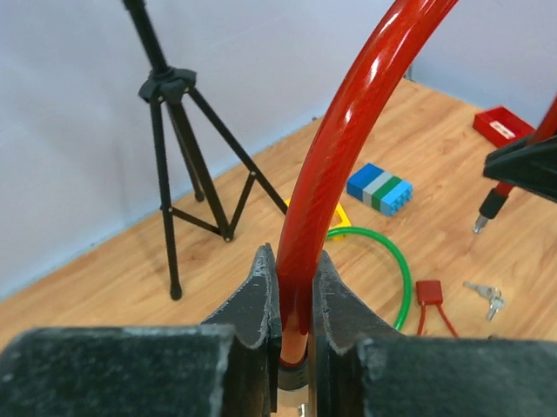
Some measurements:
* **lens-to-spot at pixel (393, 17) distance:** 3.6 in.
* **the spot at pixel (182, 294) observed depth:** 23.4 in.
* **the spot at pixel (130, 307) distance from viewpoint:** 23.6 in.
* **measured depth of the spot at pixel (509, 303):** 19.4 in.
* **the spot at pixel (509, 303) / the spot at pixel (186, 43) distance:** 25.1 in.
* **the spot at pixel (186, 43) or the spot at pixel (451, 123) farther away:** The spot at pixel (451, 123).
